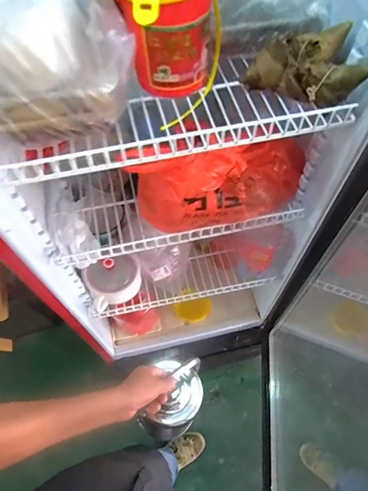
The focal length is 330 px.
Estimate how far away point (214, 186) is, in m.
0.508
